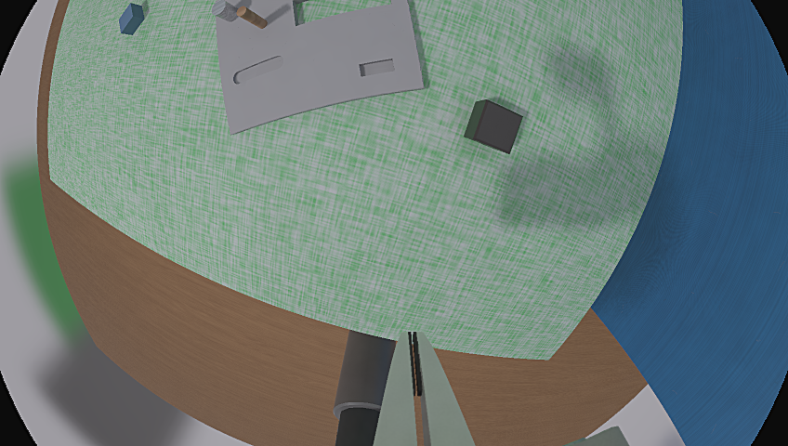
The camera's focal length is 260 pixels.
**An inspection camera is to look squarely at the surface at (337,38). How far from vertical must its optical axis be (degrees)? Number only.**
0

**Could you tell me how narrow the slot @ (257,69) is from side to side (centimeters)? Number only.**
1

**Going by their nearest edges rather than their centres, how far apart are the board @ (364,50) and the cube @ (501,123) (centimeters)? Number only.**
4

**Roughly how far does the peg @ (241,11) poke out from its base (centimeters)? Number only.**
3

